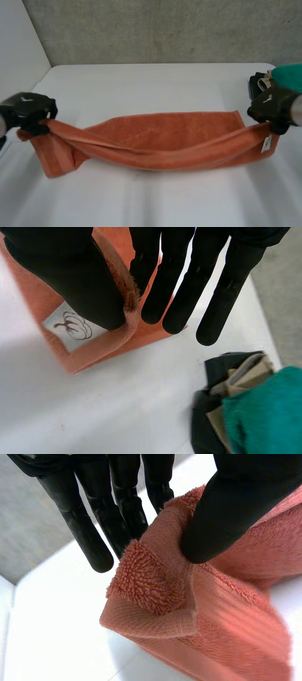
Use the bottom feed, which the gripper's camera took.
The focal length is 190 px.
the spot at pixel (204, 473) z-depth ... 0.600 m
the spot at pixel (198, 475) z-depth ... 0.611 m
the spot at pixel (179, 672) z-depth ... 0.217 m
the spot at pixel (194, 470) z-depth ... 0.661 m
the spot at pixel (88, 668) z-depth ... 0.273 m
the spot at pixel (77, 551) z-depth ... 0.597 m
